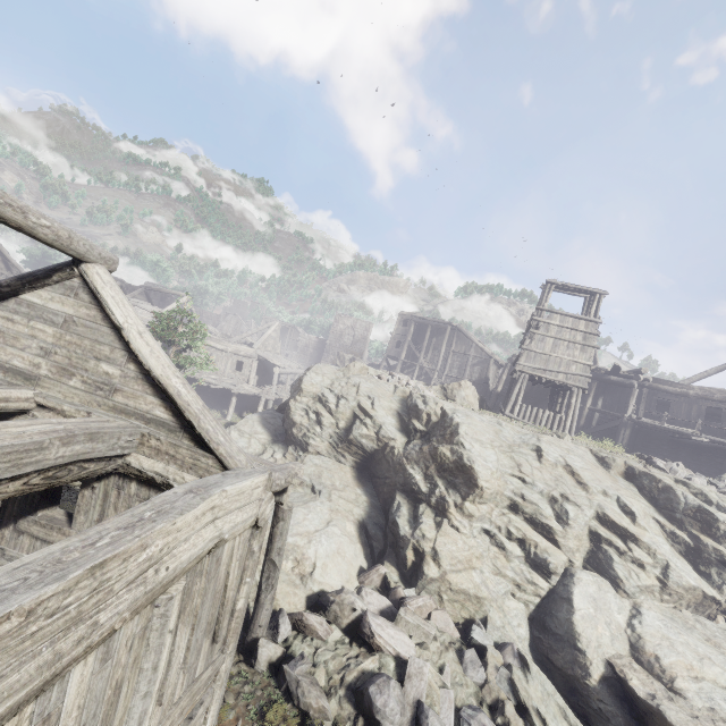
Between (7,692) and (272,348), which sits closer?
(7,692)

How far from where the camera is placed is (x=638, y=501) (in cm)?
1284

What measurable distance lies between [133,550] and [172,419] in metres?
3.41

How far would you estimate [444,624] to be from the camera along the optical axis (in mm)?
9562

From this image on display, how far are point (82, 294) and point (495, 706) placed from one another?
12.1 meters

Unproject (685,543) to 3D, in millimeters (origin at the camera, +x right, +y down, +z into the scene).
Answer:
(10898, 6110, 12258)

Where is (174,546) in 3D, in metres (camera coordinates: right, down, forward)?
(-1.95, 1.89, 3.75)

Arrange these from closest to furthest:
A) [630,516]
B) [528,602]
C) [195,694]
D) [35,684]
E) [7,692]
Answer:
1. [7,692]
2. [35,684]
3. [195,694]
4. [528,602]
5. [630,516]

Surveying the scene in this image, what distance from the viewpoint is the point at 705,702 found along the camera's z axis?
8.10 meters

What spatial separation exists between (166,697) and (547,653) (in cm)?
999

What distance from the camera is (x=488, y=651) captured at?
8.95 metres

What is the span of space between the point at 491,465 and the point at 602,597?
4.61 meters

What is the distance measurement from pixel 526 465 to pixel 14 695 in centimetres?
1318

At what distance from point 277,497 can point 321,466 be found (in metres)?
7.28

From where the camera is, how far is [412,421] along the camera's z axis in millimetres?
14641

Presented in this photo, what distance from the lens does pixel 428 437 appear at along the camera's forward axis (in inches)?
554

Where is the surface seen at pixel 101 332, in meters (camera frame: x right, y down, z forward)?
(-4.75, -0.55, 6.59)

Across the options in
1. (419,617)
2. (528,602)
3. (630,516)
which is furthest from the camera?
(630,516)

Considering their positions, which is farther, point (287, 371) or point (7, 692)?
point (287, 371)

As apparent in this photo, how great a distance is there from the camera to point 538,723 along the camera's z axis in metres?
7.72

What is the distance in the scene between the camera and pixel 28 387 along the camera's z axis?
258 inches

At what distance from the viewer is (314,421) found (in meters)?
16.0

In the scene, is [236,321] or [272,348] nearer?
[272,348]
